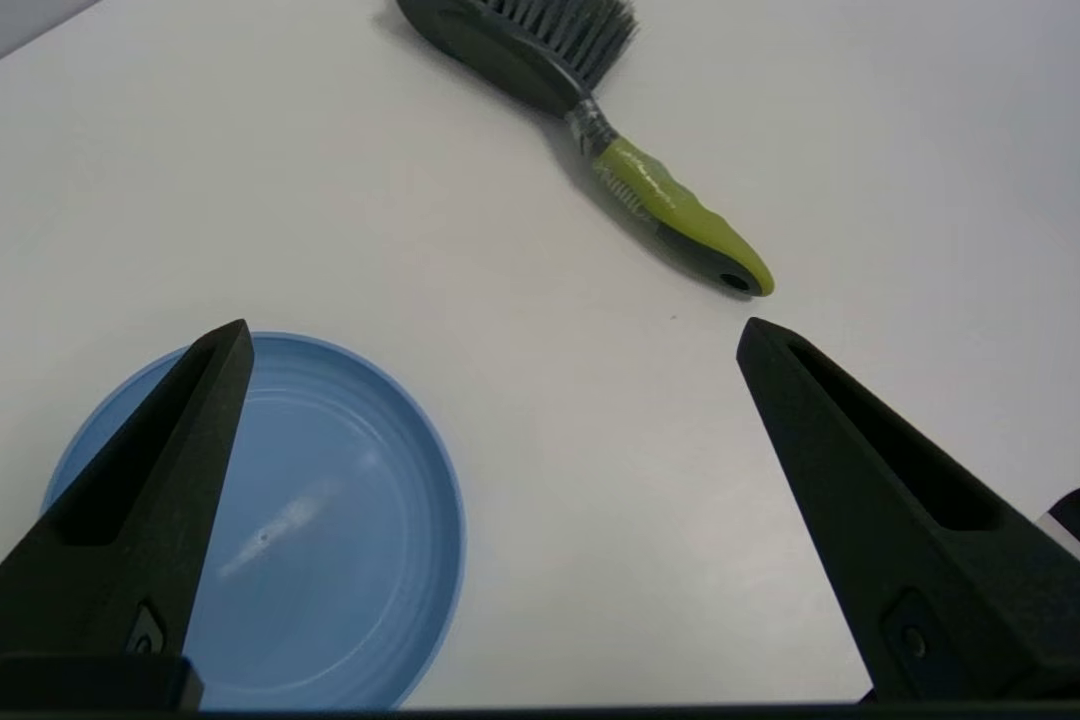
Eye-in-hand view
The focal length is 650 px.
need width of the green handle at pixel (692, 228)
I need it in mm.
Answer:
roughly 26 millimetres
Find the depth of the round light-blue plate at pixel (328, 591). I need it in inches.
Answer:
I'd estimate 12.3 inches.
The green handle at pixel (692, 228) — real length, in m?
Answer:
That's around 0.114 metres.
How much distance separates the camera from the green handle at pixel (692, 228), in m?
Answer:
About 0.337 metres.
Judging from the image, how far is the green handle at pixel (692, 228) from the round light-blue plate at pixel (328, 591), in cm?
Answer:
Close to 26.1 centimetres.
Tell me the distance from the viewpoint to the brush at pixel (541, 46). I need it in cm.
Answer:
I'd estimate 34.7 centimetres.
